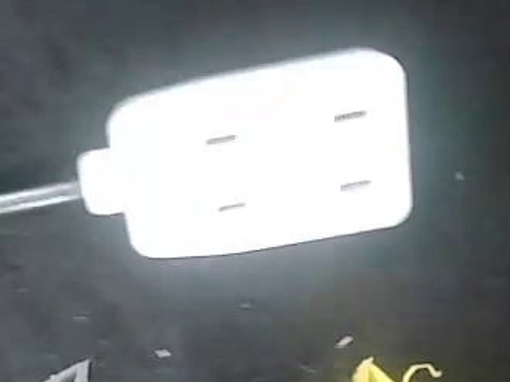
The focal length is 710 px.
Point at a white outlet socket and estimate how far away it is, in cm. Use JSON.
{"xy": [255, 154], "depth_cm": 12.1}
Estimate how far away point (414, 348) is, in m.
0.15
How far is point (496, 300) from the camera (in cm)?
15.1
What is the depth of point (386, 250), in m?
0.15
